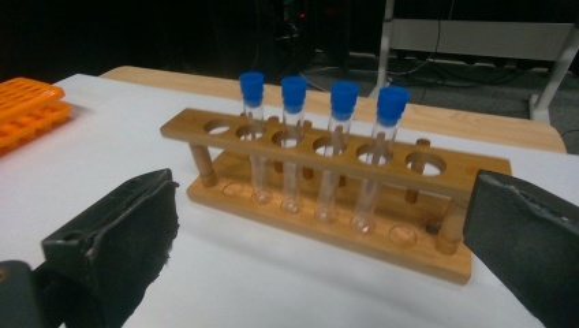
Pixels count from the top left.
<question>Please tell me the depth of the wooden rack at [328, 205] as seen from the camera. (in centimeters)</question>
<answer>The wooden rack at [328, 205] sits 22.9 cm from the camera.</answer>
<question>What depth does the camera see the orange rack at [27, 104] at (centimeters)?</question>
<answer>The orange rack at [27, 104] is at a depth of 39.4 cm.</answer>
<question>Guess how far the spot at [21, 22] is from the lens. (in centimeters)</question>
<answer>The estimated depth of the spot at [21, 22] from the camera is 97.2 cm.</answer>
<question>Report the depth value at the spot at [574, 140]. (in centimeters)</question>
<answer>Measured from the camera, the spot at [574, 140] is 125.5 cm away.</answer>
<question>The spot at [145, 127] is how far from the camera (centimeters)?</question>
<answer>The camera sees the spot at [145, 127] at a depth of 40.7 cm.</answer>
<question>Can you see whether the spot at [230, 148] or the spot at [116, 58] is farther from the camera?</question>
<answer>Given the spot at [230, 148] and the spot at [116, 58], the farther one from the lens is the spot at [116, 58].</answer>
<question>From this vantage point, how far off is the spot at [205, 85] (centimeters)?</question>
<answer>The range from the camera to the spot at [205, 85] is 54.5 cm.</answer>
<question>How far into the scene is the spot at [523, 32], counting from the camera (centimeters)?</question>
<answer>The z-distance from the camera to the spot at [523, 32] is 129.1 cm.</answer>
